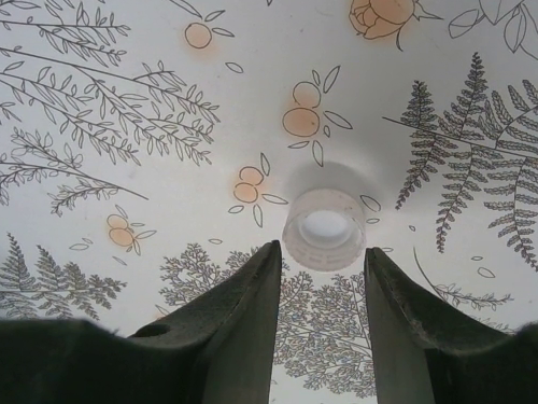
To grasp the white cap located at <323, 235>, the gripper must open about 3cm.
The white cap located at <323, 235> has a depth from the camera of 16cm.
